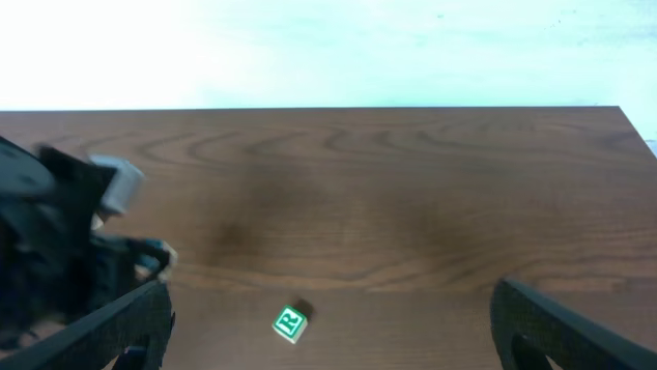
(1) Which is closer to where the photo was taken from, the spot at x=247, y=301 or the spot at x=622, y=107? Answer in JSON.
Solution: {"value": "spot at x=247, y=301"}
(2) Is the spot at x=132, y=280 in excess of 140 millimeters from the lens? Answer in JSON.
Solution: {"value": true}
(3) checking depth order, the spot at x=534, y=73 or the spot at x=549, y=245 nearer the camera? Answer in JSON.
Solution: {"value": "spot at x=549, y=245"}
